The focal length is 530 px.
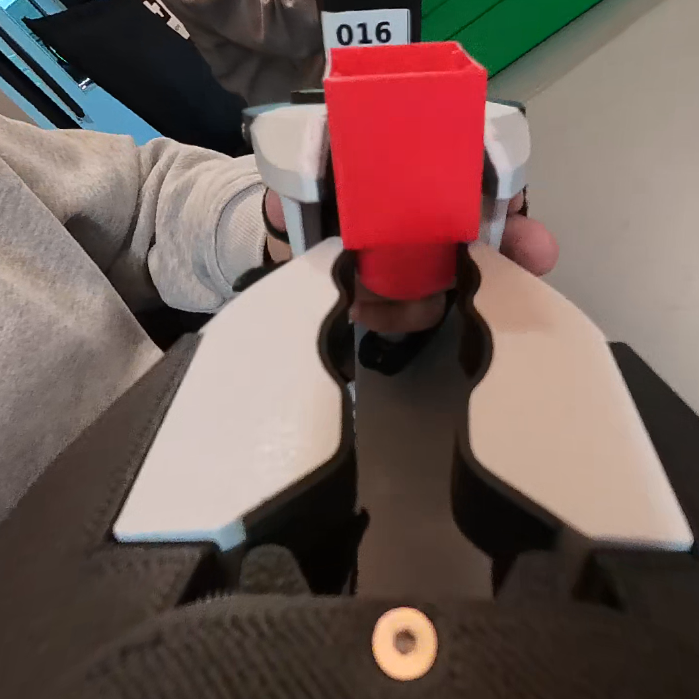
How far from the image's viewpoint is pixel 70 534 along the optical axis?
7.1 cm

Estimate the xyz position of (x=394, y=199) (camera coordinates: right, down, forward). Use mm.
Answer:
(11, -33, 111)

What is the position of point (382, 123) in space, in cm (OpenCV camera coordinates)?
(0.7, -4.6, 10.0)

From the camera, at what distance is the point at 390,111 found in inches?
3.88

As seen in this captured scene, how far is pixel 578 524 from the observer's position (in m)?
0.07

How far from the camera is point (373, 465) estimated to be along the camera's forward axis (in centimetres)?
23.5

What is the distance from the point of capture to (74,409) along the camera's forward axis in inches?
12.20

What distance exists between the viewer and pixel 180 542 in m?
0.07

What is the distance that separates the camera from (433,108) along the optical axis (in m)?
0.10

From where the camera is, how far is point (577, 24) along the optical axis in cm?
39.2

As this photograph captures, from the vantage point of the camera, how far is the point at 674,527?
65mm
